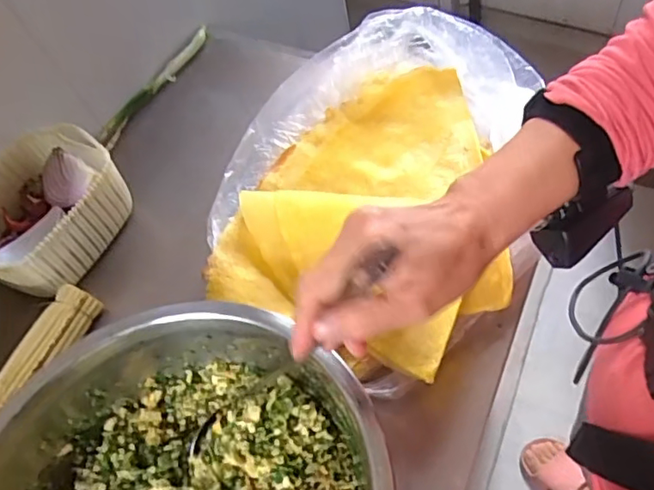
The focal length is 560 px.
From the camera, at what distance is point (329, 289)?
292 millimetres

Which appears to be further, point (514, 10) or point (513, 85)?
point (514, 10)

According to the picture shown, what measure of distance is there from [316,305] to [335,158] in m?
0.280

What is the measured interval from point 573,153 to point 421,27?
328mm

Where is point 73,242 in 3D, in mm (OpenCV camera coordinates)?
(-234, -4, 555)

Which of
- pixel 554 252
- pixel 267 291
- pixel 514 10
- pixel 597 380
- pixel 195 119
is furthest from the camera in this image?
pixel 514 10

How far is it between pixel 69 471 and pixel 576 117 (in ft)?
1.421

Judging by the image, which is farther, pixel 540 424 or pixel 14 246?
pixel 540 424

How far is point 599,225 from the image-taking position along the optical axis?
1.157 feet

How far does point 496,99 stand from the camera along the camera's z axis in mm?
559

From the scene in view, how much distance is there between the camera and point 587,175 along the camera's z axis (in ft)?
1.046

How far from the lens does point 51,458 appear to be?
436 mm

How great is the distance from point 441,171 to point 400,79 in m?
0.122

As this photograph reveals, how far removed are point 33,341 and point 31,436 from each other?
12.1cm

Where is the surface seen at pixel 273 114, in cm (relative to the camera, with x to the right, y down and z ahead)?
(-5.3, -13.4, 57.9)

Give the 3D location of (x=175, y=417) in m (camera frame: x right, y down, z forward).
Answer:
(-0.118, 0.136, 0.469)

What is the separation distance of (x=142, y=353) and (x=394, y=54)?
37.5 centimetres

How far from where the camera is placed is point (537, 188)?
1.027 feet

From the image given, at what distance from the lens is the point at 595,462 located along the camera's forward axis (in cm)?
38.7

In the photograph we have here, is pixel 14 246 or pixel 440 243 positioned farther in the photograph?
pixel 14 246

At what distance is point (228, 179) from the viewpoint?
549mm

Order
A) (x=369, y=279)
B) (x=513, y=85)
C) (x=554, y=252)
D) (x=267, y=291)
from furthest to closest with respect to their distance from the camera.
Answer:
(x=513, y=85) > (x=267, y=291) > (x=554, y=252) > (x=369, y=279)

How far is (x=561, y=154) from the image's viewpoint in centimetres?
31.3
